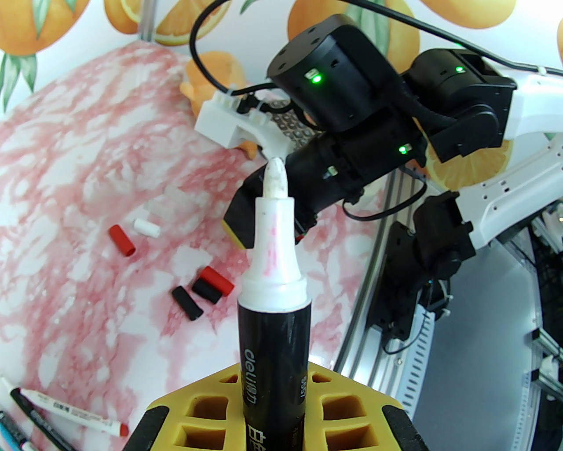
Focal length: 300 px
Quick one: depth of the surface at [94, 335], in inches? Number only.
10
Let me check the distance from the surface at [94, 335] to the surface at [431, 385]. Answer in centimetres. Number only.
43
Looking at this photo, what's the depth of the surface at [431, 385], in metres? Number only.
0.32
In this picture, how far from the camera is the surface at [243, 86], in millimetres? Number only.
469
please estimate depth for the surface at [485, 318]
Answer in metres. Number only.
0.43
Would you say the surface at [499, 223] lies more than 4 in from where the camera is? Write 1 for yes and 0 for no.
1
